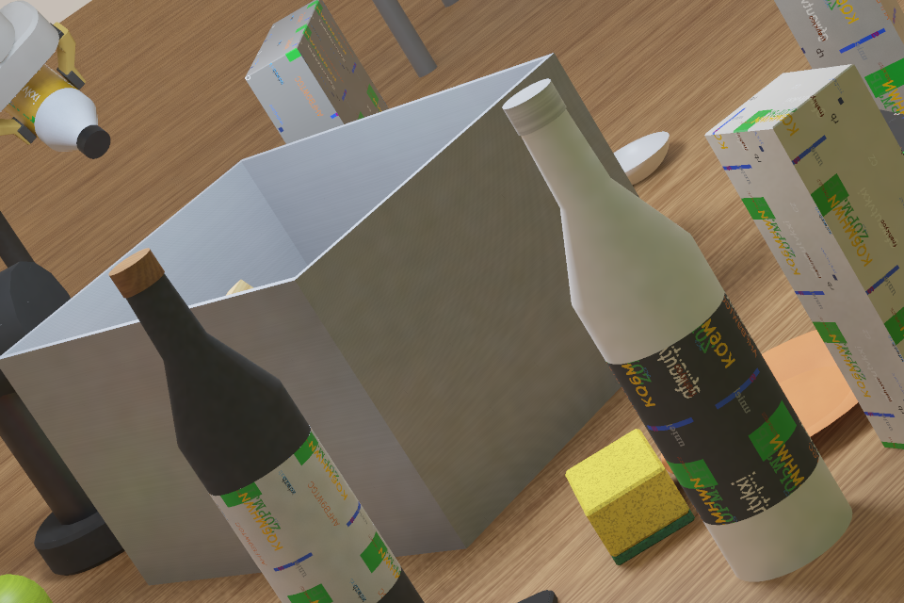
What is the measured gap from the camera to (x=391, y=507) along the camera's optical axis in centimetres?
170.2

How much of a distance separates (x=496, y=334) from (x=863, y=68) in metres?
0.349

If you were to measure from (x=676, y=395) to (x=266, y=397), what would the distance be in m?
0.301

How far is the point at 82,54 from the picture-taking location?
5.643 metres

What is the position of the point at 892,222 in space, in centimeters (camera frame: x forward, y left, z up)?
(136.9, -24.2, 4.3)

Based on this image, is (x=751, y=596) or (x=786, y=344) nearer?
(x=751, y=596)

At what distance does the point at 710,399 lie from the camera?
1.346 metres

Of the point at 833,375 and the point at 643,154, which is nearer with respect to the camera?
the point at 833,375

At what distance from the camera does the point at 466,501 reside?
168.1 centimetres

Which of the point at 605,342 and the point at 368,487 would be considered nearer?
the point at 605,342

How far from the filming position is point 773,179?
1365 mm

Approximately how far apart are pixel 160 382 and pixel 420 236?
238 mm

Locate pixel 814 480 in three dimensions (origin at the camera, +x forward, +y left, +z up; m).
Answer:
(1.375, -0.200, -0.099)

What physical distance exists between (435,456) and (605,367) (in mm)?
174

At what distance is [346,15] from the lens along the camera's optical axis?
4017 mm

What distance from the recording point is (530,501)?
168.6cm

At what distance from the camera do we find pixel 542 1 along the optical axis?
3.216 m

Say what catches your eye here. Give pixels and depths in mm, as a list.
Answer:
- bottle (684, 358): 1339 mm
